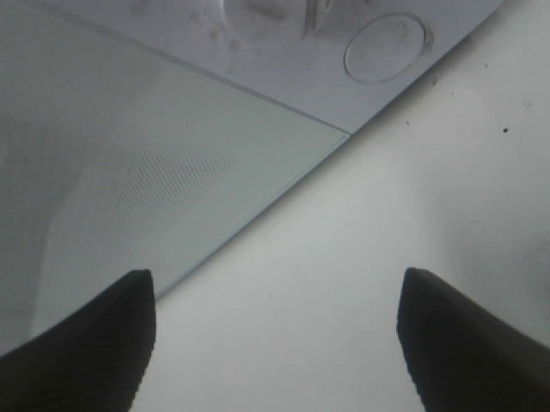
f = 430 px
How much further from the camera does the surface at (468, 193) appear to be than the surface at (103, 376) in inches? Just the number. 4.0
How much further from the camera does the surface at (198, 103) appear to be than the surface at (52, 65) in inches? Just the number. 1.2
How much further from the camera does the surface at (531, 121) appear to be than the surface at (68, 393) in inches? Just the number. 4.1
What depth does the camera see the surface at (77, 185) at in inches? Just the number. 8.6
